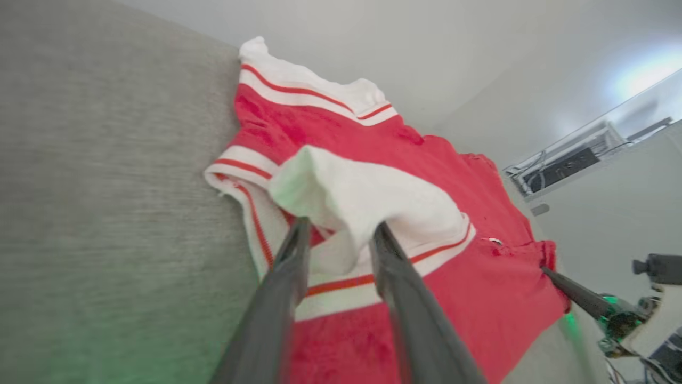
How much larger is the depth of pixel column 67, row 39 than that of pixel column 48, row 274?
a) 16.7 cm b) 5.3 cm c) 7.8 cm d) 11.4 cm

b) 5.3 cm

How far back from the lens is pixel column 83, row 304?
a) 39.2 cm b) 8.5 cm c) 18.2 cm d) 3.9 cm

b) 8.5 cm

What's the distance to pixel column 190, row 139 from the camera position?
a) 25.7 cm b) 14.3 cm

b) 14.3 cm

Pixel column 83, row 304 from pixel column 190, row 139, distance?
a) 5.8 cm b) 8.7 cm c) 3.8 cm d) 13.1 cm

b) 8.7 cm

If I'm looking through this camera, how far away is pixel column 228, row 58?
a) 45.2 cm b) 98.7 cm c) 9.5 cm d) 20.7 cm

d) 20.7 cm

